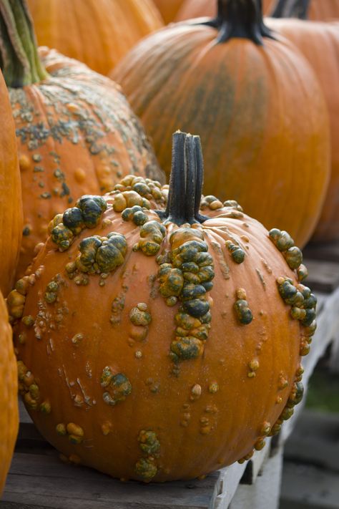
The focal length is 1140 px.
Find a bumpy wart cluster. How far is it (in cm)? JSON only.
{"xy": [188, 290], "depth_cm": 93.1}
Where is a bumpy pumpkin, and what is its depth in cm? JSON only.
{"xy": [162, 327], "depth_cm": 93.7}
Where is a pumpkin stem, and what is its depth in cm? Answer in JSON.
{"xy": [184, 181], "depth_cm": 99.8}
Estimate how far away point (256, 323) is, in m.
0.97
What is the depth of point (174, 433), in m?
0.95
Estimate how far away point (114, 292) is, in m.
0.95
